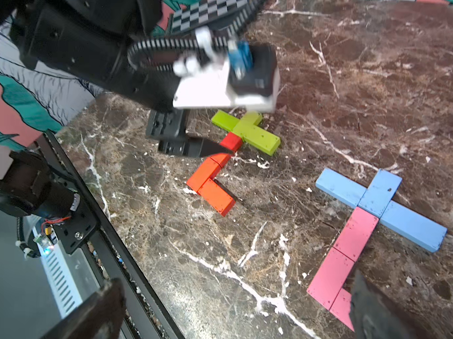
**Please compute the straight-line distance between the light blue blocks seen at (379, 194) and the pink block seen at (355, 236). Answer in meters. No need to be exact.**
Around 0.06m.

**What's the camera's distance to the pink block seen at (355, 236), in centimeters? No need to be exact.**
Around 28cm.

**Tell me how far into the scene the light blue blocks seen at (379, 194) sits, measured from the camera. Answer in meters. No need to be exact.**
Its depth is about 0.30m.

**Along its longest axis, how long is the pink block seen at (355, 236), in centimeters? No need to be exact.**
6cm or so.

